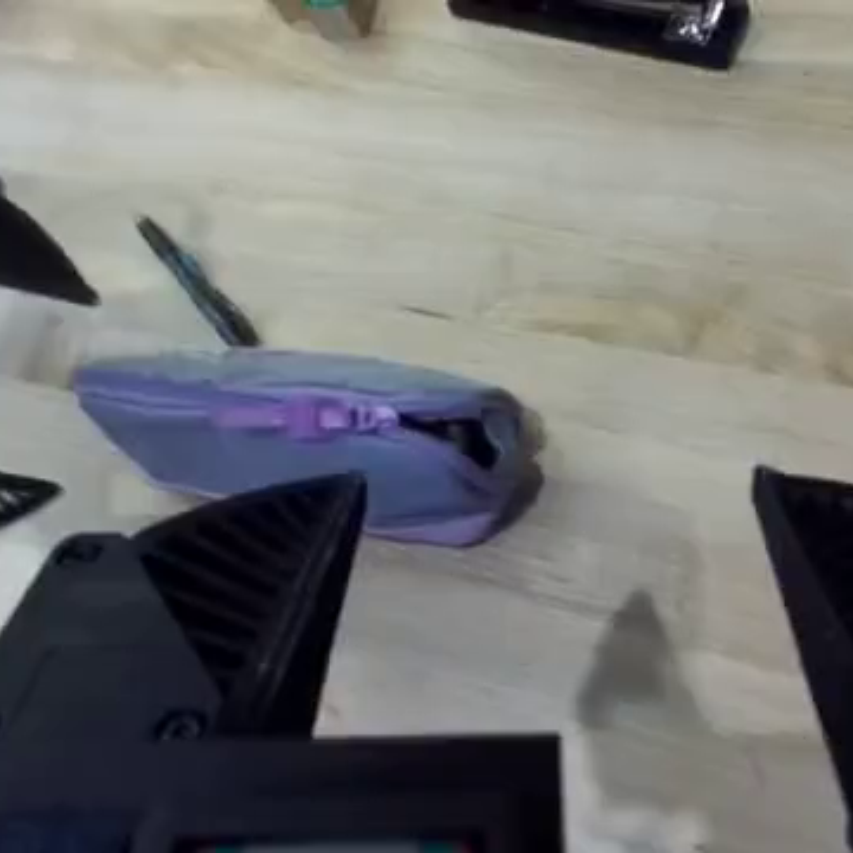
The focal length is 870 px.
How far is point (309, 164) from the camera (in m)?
0.54
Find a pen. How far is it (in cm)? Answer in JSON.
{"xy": [219, 311], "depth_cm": 50.6}
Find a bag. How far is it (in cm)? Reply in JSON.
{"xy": [235, 422], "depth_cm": 37.7}
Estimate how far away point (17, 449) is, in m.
0.52
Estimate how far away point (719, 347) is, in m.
0.44
